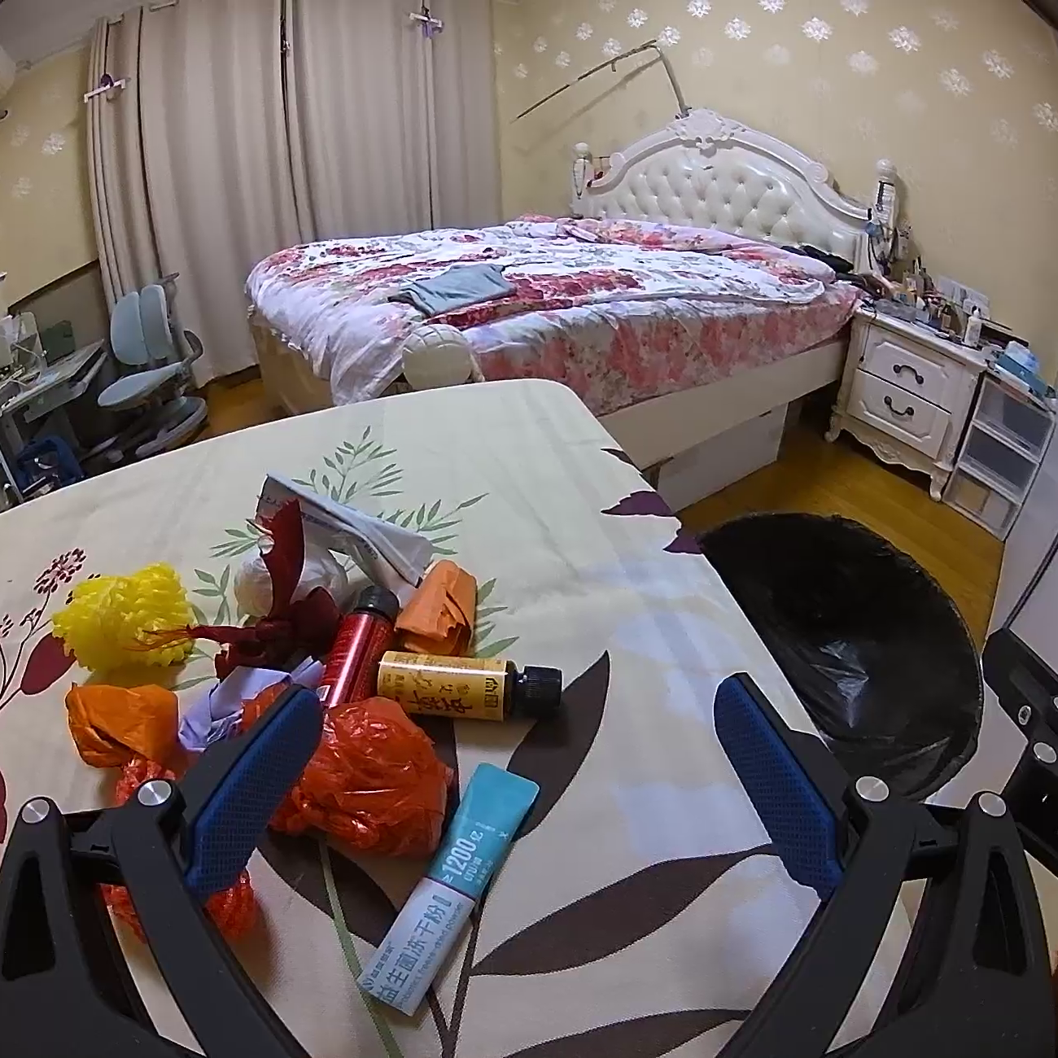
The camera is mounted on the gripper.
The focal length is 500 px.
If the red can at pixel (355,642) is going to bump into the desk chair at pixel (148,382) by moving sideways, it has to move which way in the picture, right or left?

left

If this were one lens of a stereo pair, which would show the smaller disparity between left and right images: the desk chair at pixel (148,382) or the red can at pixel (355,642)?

the desk chair

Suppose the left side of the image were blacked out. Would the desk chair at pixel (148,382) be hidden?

yes

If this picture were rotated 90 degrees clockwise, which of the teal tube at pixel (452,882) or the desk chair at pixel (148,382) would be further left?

the teal tube

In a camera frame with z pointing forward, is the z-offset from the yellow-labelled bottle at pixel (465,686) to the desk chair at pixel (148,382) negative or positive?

positive

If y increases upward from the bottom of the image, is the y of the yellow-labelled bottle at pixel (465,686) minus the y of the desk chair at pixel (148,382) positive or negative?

negative

